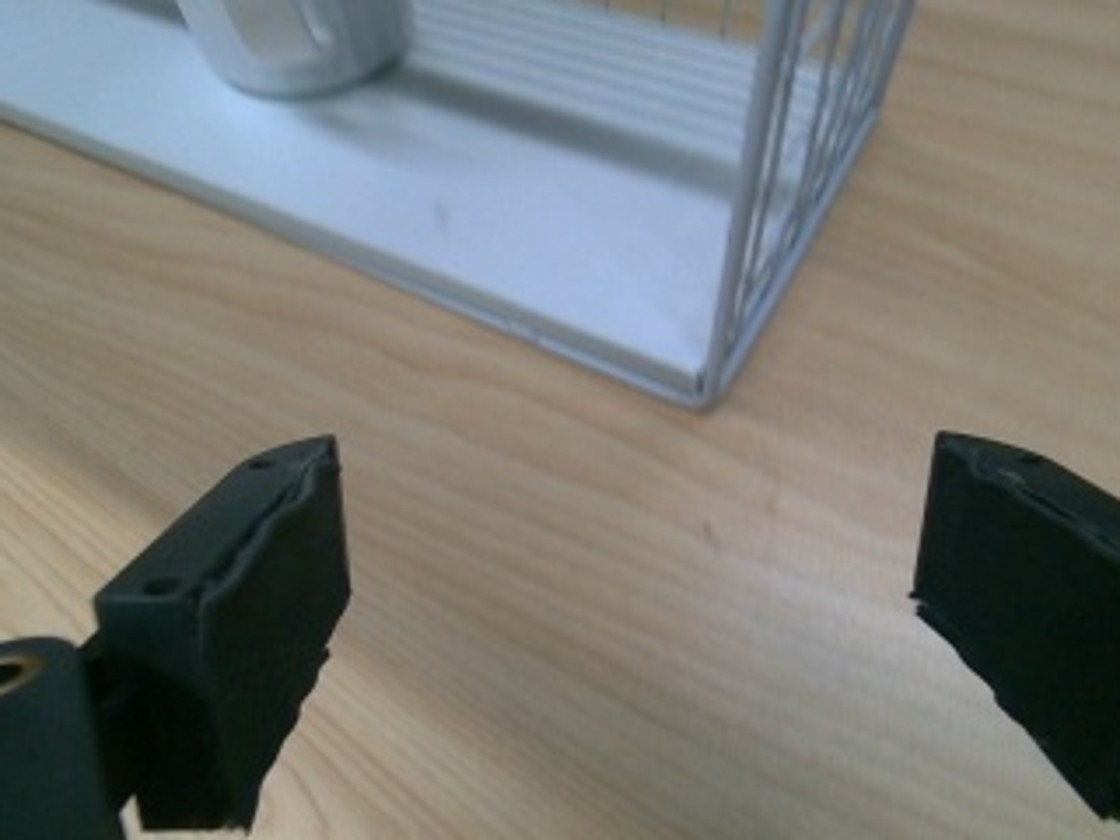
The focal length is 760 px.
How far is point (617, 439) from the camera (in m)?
0.21
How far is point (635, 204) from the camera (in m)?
0.24
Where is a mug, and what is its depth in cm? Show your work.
Location: (295, 40)
Endpoints: (201, 50), (407, 50)
Size in the image = 407 - 201 = 206 px
Physical size: about 7.4 cm
Distance from the camera = focal length * physical size / size in the image = 760 * 7.4 / 206 = 27.3 cm
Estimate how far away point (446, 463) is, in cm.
20.5
